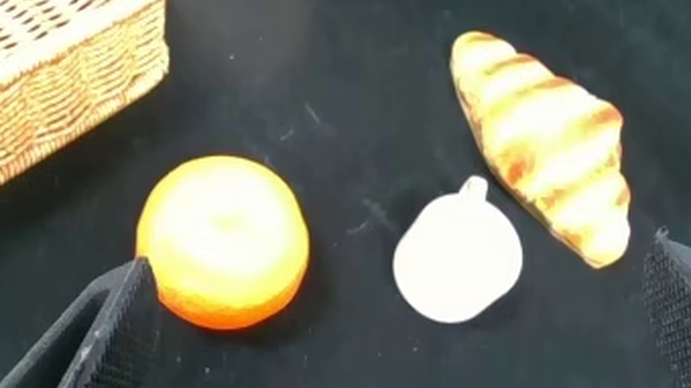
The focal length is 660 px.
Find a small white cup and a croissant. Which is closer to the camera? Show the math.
Small white cup: pixel (456, 263), depth ≈ 30.6 cm
Croissant: pixel (547, 128), depth ≈ 34.8 cm
Compare the depths: 30.6 < 34.8
Closer: small white cup
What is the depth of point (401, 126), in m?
0.376
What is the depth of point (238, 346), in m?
0.300
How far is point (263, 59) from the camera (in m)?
0.368
